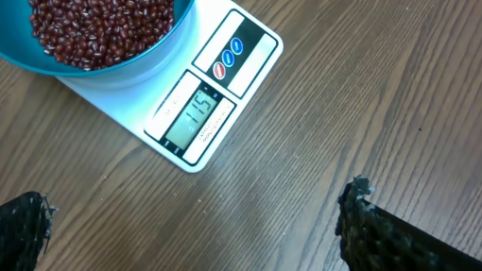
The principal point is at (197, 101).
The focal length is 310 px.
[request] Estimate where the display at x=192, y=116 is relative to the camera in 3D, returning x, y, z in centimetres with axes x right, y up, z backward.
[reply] (-0.4, -1.3, -27.0)
